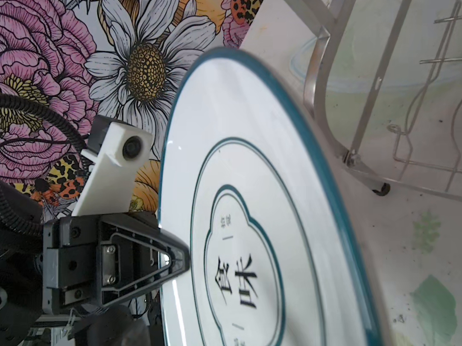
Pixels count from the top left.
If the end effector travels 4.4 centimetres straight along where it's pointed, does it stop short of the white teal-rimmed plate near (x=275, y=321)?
Nope.

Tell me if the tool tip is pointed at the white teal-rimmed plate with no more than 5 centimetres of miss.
Yep.

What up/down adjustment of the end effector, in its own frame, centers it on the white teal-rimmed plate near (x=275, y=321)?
2.1 centimetres down.

